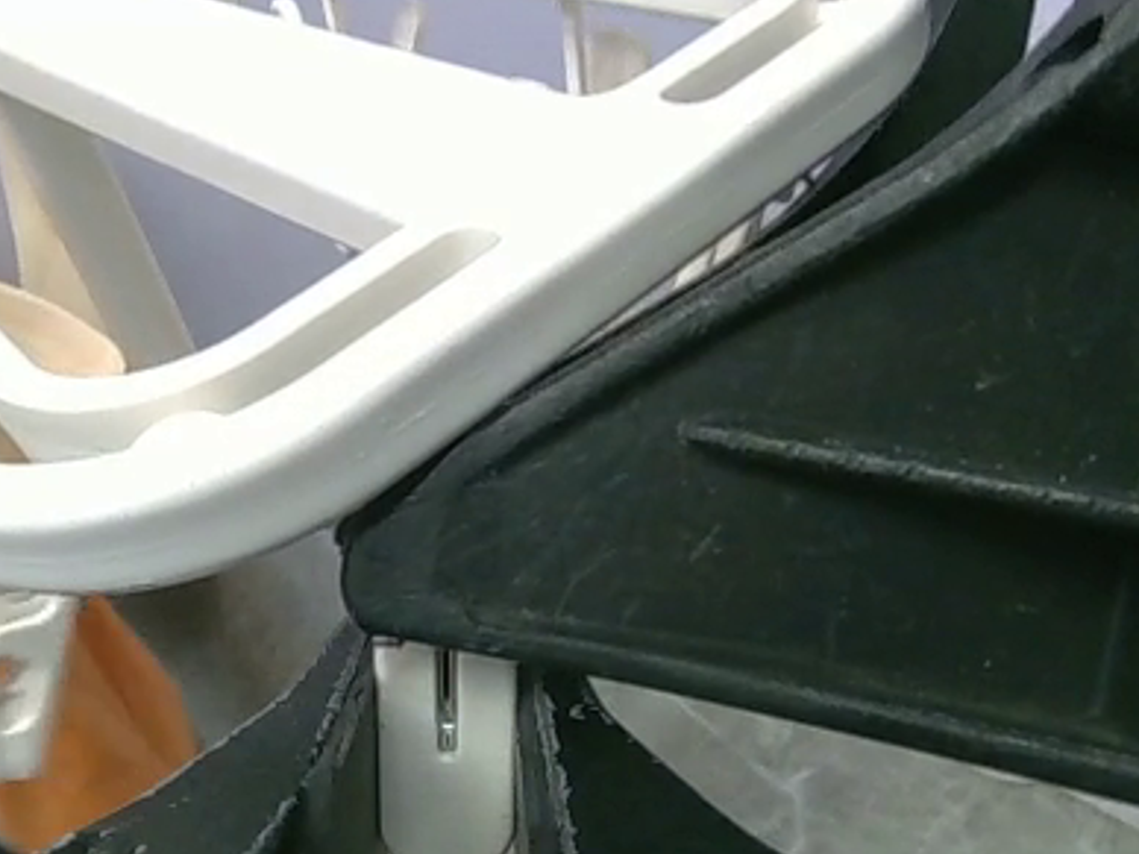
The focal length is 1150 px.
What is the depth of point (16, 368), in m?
0.126
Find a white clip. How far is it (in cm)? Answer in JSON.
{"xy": [447, 702], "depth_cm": 11.7}
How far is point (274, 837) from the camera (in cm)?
7.8
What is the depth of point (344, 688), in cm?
11.3
